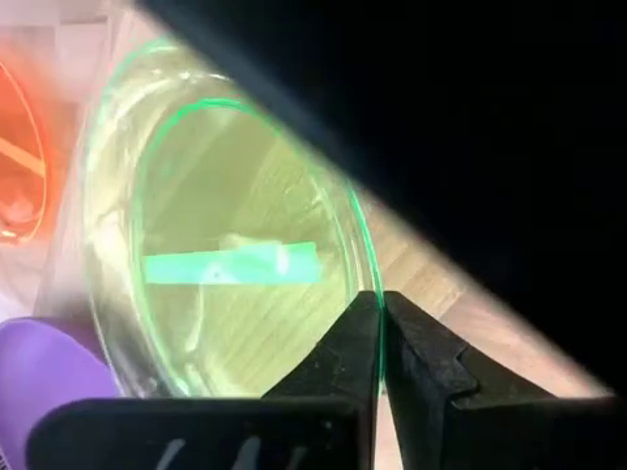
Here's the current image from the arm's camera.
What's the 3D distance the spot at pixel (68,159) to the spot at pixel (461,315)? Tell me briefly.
approx 0.297 m

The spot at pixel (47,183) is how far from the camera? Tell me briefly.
The depth is 0.348 m.

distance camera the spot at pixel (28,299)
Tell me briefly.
Roughly 0.409 m from the viewpoint.

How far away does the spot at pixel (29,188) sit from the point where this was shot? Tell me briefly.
It's about 0.362 m away.

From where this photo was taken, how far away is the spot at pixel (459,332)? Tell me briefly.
Its depth is about 0.193 m.

